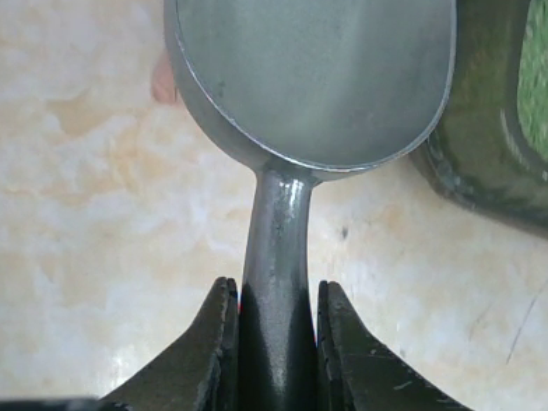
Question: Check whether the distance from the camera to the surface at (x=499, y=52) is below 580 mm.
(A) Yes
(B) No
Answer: (A) Yes

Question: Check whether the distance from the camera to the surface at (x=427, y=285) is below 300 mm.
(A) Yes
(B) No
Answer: (B) No

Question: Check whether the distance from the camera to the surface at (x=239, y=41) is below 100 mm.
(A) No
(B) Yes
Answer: (A) No

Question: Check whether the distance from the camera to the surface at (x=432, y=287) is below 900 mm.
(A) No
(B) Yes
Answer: (B) Yes

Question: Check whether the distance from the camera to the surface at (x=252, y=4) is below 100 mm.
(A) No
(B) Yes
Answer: (A) No

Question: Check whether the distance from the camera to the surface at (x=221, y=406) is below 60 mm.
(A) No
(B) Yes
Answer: (A) No

